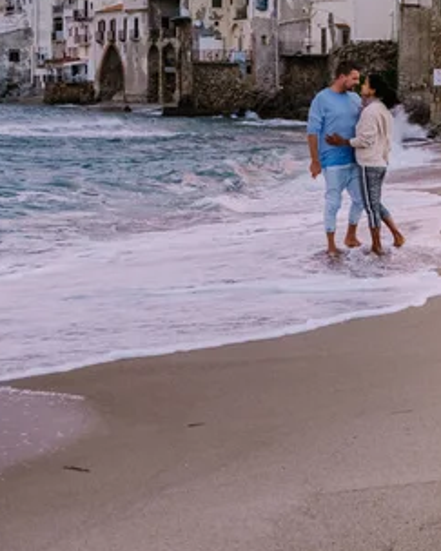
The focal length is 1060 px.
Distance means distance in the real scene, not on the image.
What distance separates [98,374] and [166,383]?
460 millimetres

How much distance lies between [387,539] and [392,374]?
7.14 ft

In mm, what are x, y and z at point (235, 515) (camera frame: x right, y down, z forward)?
(48, 799, 3624)

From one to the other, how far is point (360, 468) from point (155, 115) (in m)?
71.8

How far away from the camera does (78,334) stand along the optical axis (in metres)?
6.88

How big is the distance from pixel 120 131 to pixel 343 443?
4901 cm

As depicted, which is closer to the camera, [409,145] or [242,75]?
[409,145]

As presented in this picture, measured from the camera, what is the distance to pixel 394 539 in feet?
11.0

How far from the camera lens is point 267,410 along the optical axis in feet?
16.1

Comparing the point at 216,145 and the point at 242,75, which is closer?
the point at 216,145

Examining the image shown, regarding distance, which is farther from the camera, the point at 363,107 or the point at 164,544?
the point at 363,107

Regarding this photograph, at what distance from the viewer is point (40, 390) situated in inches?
214

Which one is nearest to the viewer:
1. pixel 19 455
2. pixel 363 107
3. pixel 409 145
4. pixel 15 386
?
pixel 19 455

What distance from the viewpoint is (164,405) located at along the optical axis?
5065 millimetres

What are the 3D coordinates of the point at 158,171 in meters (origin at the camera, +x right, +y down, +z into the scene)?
(-1.47, -2.49, 25.17)

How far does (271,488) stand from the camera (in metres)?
3.87

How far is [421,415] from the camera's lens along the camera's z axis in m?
4.69

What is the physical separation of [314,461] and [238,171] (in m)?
21.0

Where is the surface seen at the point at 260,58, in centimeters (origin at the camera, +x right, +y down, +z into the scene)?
(270, -1460, 7054)

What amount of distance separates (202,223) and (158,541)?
10436 mm

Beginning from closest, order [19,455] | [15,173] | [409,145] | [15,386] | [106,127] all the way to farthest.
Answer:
[19,455] → [15,386] → [15,173] → [409,145] → [106,127]

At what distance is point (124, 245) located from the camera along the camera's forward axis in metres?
11.7

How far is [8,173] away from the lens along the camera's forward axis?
24.7 m
